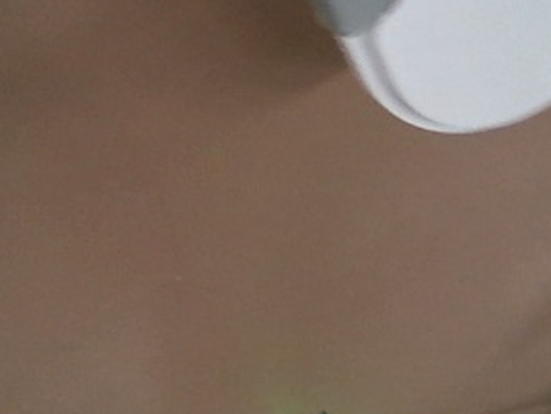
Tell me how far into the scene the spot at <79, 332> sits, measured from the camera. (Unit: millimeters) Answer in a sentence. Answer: Measured from the camera, the spot at <79, 332> is 530 mm away.
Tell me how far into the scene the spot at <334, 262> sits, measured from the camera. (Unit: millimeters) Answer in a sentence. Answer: Measured from the camera, the spot at <334, 262> is 567 mm away.
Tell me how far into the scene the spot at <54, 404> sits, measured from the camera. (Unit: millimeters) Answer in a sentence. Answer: Measured from the camera, the spot at <54, 404> is 561 mm away.
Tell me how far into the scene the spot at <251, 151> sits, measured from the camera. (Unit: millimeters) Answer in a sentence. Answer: Measured from the camera, the spot at <251, 151> is 488 mm away.
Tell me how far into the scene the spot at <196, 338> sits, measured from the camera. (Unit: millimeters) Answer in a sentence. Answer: Measured from the camera, the spot at <196, 338> is 567 mm away.
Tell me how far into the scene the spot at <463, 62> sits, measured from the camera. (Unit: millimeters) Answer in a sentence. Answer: Measured from the camera, the spot at <463, 62> is 302 mm away.
